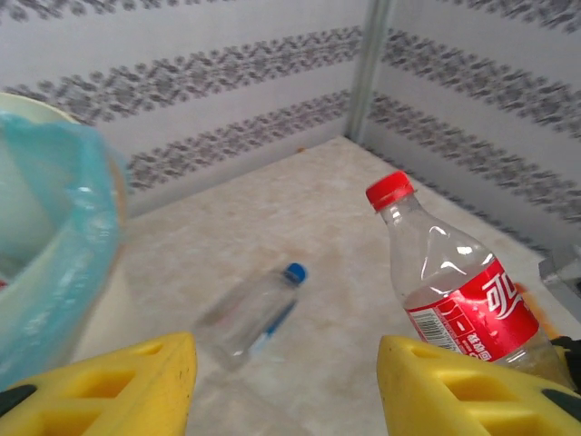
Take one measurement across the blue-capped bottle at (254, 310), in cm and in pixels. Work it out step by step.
Real size: about 16.1 cm
Opposite edges: (210, 351), (302, 267)
Apparent size = sqrt((302 - 210)^2 + (351 - 267)^2) = 125 px
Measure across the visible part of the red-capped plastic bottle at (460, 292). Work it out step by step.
Real size: about 6.4 cm
Opposite edges: (413, 323), (502, 266)
Apparent size = sqrt((502 - 413)^2 + (323 - 266)^2) = 106 px
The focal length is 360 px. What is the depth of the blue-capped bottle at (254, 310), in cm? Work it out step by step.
Distance = focal length * real size / apparent size = 360 * 16.1 / 125 = 46.4 cm
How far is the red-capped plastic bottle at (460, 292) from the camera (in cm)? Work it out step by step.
Distance = focal length * real size / apparent size = 360 * 6.4 / 106 = 21.7 cm
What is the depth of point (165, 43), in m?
0.49
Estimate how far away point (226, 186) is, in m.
0.68
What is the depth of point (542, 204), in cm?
63.5
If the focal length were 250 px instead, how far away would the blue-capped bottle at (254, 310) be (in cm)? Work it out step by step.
Distance = focal length * real size / apparent size = 250 * 16.1 / 125 = 32.2 cm
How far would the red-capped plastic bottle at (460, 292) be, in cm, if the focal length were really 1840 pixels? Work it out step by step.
Distance = focal length * real size / apparent size = 1840 * 6.4 / 106 = 111.1 cm
